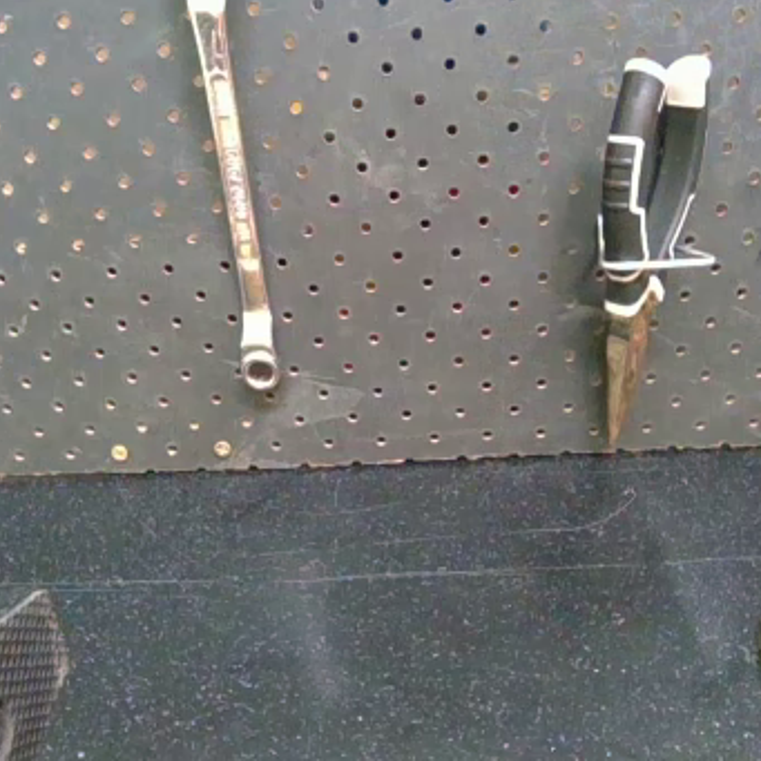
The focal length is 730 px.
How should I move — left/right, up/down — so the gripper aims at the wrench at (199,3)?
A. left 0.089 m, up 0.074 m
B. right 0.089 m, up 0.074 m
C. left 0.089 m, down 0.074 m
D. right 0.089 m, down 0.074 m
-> A. left 0.089 m, up 0.074 m
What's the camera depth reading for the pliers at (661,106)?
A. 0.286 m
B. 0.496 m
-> A. 0.286 m
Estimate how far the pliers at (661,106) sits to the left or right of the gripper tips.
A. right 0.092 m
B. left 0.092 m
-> A. right 0.092 m
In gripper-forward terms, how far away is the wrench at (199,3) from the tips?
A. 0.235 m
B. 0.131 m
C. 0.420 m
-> A. 0.235 m
